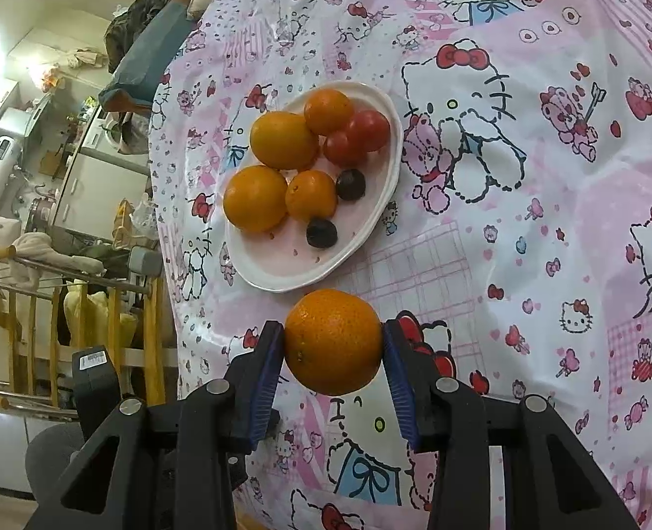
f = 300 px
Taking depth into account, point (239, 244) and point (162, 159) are 0.314 metres apart.
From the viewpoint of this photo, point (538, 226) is 0.130 metres away.
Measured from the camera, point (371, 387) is 0.186 metres away.
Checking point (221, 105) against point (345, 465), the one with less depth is point (345, 465).
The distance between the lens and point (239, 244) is 0.285 metres.
